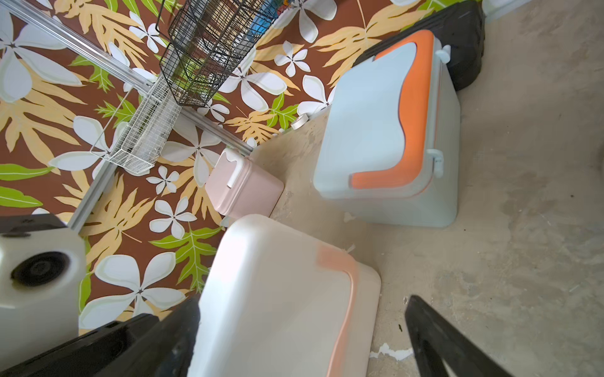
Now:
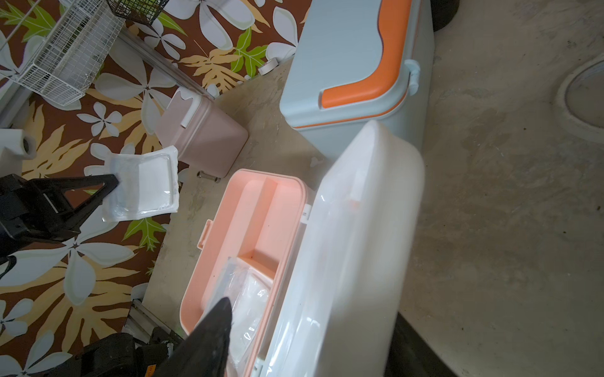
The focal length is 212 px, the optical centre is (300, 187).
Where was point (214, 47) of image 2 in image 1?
[253, 110]
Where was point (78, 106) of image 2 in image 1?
[147, 172]
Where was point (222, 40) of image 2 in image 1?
[259, 104]
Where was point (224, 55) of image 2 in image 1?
[261, 115]
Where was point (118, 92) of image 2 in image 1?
[176, 155]
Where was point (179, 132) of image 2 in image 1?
[226, 192]
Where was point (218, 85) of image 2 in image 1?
[256, 138]
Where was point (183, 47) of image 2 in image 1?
[227, 112]
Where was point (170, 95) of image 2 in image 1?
[217, 152]
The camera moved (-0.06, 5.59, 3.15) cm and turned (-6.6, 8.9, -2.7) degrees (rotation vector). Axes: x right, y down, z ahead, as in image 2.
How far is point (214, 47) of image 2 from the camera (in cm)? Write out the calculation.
In image 1: (253, 110)
Lens distortion: small, but non-square pixels can throw off triangulation
Depth by eye ≈ 67.9 cm
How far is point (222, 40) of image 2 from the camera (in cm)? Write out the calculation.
In image 1: (259, 104)
Lens distortion: small, but non-square pixels can throw off triangulation
Depth by eye ≈ 65.2 cm
